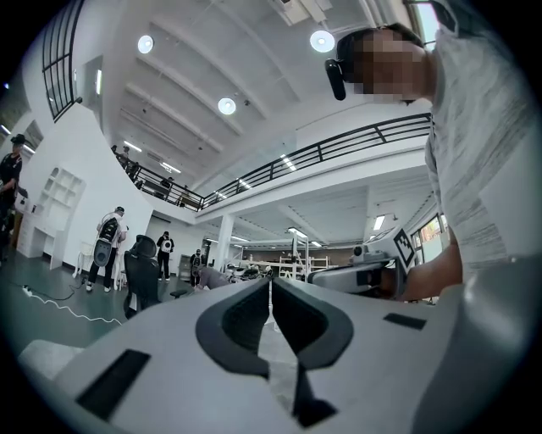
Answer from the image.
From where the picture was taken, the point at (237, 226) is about 5.00m away.
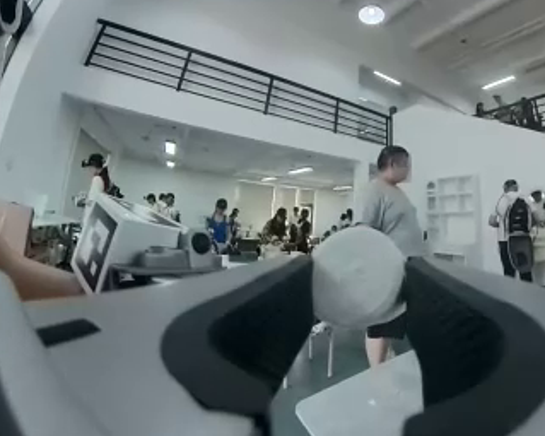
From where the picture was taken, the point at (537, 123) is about 3.10m away.
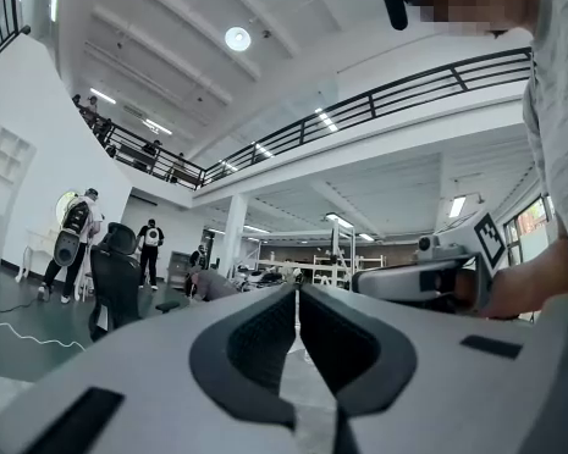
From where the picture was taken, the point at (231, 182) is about 3.70m away.
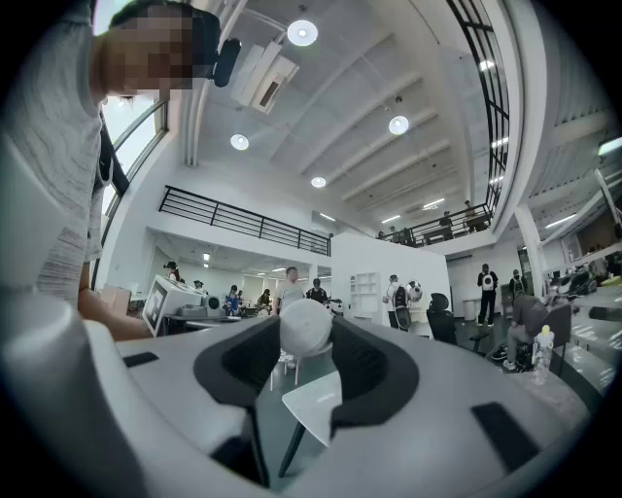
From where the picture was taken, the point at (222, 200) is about 4.22m away.
